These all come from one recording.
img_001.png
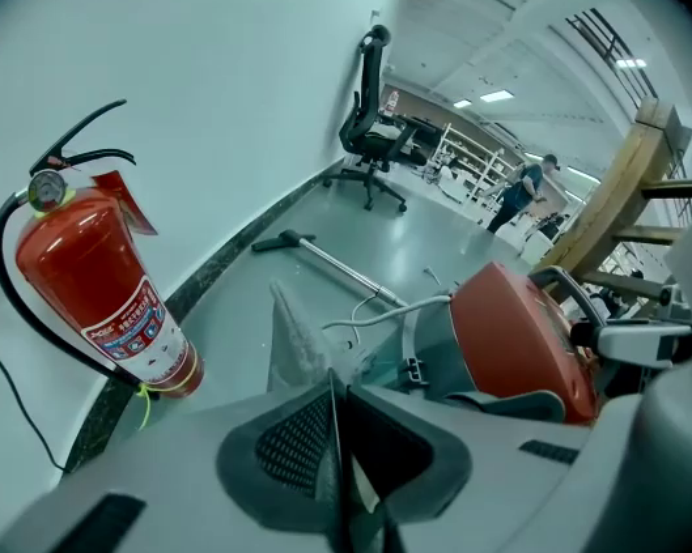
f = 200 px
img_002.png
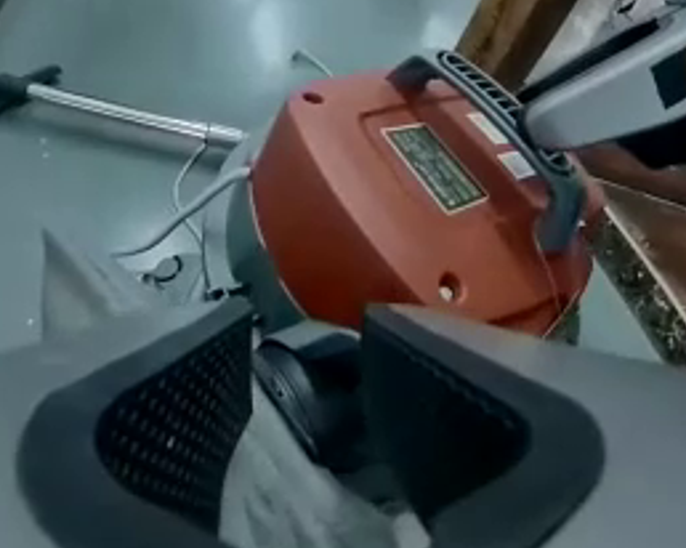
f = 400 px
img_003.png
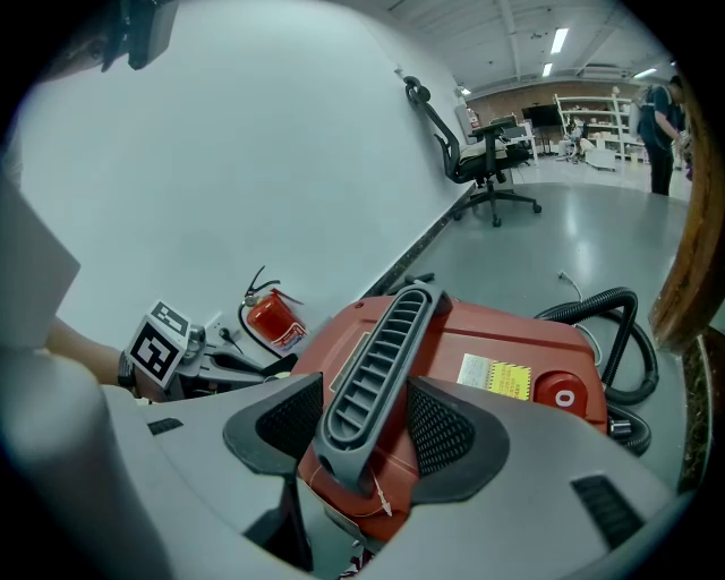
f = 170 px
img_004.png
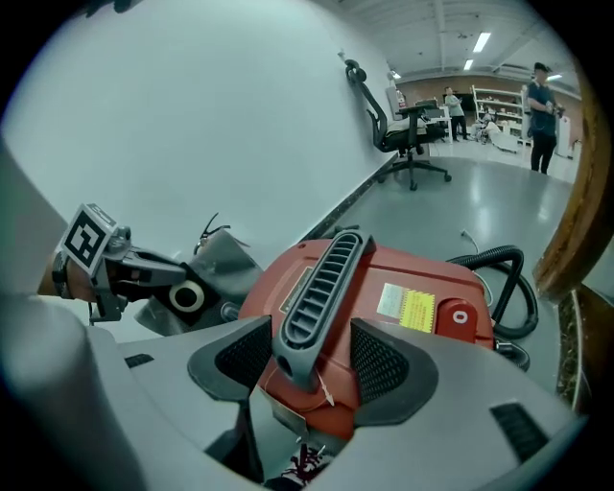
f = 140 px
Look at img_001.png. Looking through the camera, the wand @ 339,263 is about 0.69 metres away.
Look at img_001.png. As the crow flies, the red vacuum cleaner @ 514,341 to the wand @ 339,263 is 0.60 metres.
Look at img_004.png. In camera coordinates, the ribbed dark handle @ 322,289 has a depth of 0.10 metres.
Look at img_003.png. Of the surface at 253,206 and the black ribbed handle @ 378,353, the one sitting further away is the surface at 253,206.
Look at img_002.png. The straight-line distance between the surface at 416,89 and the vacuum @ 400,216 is 0.12 metres.
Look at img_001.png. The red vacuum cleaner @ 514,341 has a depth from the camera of 0.12 metres.
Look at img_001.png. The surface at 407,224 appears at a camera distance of 1.41 metres.
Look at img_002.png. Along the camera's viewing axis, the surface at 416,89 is 0.24 metres out.
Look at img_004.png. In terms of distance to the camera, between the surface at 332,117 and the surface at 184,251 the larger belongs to the surface at 332,117.
